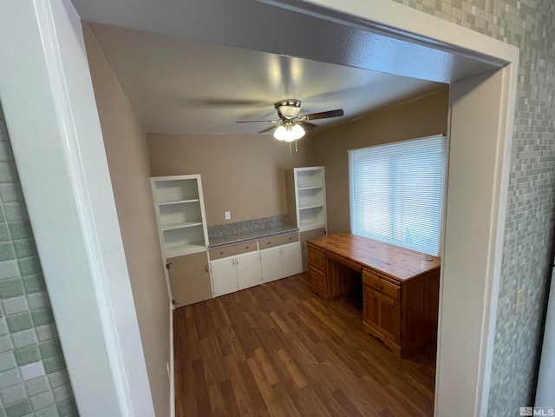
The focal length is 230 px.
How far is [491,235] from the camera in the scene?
876mm

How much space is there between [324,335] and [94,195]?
2.67m

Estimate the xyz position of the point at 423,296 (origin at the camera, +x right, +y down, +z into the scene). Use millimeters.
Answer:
(1415, 852, 2197)

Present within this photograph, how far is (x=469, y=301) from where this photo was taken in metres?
0.96

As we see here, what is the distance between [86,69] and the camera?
46 centimetres

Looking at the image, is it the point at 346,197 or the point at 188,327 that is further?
the point at 346,197

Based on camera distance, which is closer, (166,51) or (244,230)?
(166,51)

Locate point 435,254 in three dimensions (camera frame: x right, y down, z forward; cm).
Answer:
(172, 50, 246)

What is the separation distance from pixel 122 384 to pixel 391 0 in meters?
1.02

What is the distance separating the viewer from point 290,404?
181 centimetres

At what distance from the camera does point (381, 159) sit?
2.98m

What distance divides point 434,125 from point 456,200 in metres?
1.79

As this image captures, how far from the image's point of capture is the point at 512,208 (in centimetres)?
93

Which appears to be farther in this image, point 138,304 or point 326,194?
point 326,194

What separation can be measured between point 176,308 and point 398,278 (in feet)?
9.45

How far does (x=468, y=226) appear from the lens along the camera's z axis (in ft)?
3.08

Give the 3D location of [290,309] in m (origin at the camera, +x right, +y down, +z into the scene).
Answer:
(0.17, 1.35, 3.02)

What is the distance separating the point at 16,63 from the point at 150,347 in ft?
4.71

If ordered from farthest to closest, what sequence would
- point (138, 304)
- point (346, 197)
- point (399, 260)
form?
point (346, 197)
point (399, 260)
point (138, 304)

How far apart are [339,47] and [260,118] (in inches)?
91.6

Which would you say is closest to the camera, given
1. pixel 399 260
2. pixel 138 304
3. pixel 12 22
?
pixel 12 22

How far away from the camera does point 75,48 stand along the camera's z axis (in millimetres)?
424

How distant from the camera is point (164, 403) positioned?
1.47 metres
